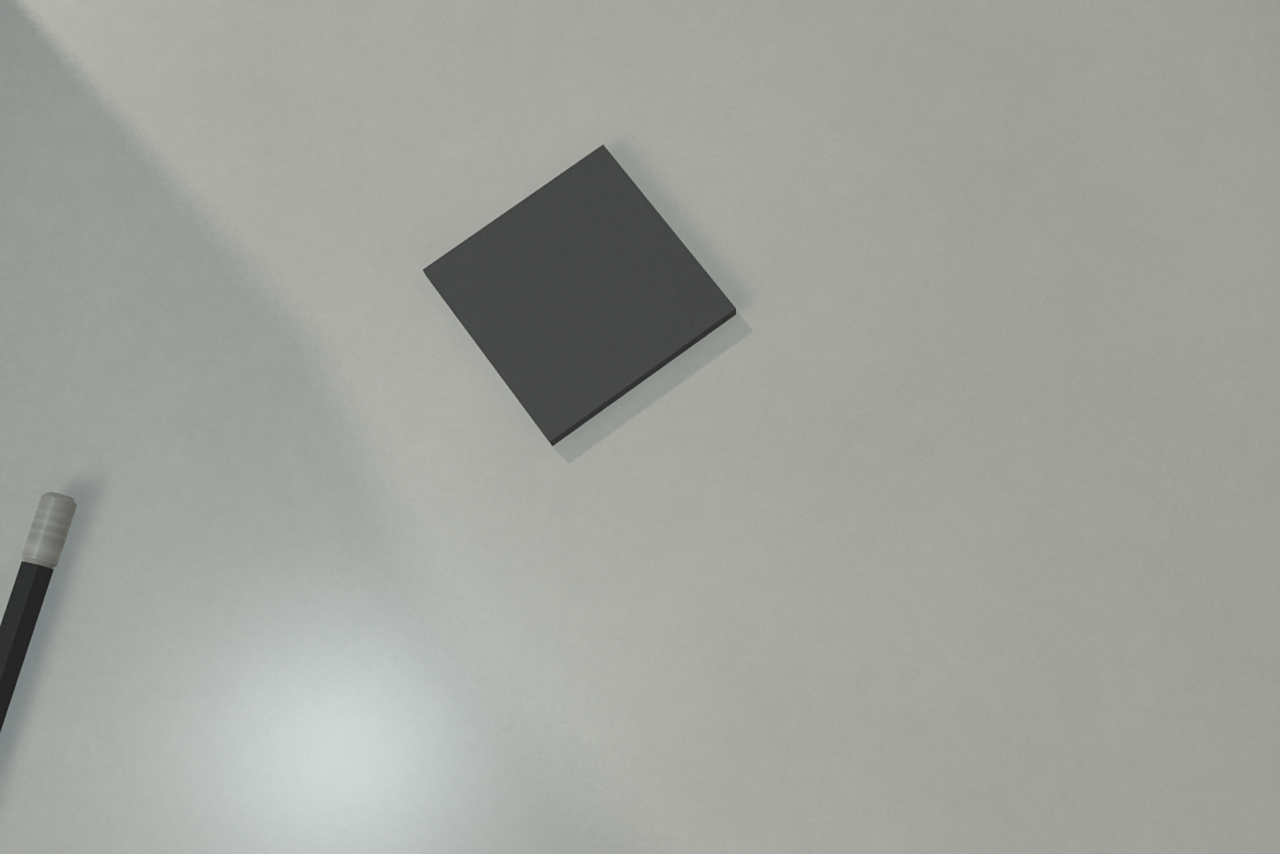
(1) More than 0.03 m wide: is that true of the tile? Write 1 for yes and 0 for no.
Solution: 1
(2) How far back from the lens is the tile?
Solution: 0.299 m
